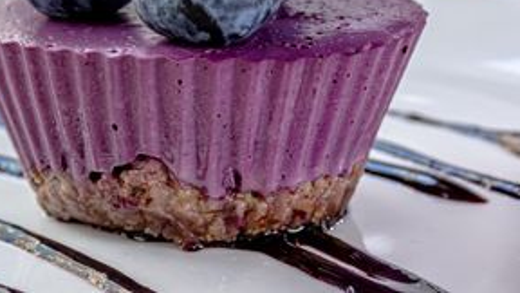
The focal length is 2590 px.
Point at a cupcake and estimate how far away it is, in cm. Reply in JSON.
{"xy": [195, 96], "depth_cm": 30.3}
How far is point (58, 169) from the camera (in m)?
0.317
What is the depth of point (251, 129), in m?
0.308
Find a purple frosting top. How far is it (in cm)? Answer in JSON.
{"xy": [282, 37], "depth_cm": 30.5}
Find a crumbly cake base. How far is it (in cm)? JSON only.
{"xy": [188, 205], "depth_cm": 31.0}
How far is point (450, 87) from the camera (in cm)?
34.6
